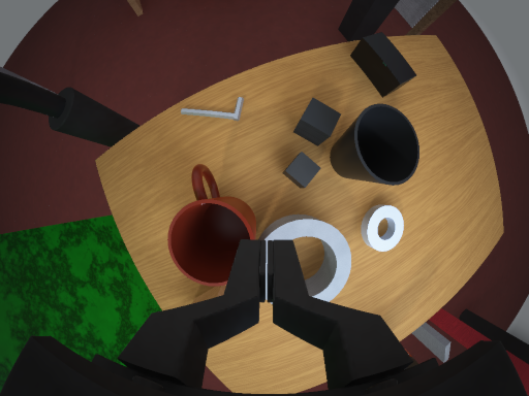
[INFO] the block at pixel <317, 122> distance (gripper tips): 176 millimetres
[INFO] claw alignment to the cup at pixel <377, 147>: 139 millimetres right, 16 millimetres up
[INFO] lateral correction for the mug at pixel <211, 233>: 71 millimetres left
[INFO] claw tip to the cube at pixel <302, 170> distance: 166 millimetres
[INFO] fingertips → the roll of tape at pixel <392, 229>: 254 millimetres
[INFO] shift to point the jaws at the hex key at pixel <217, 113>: 65 millimetres left, 50 millimetres up
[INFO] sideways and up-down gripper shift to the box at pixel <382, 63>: 161 millimetres right, 137 millimetres up
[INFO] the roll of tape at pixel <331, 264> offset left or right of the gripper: 79 millimetres right
